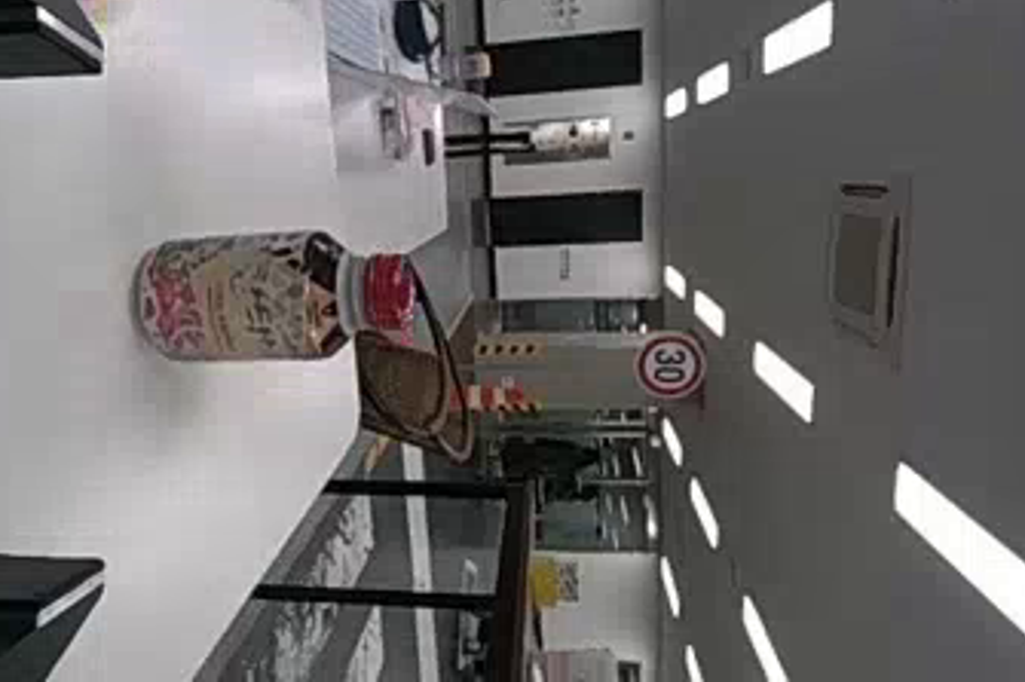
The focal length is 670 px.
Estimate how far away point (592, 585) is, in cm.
902.5
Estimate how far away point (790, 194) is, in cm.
461.8
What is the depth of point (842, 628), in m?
3.953
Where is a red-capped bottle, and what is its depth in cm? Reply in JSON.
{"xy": [261, 295], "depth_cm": 31.0}
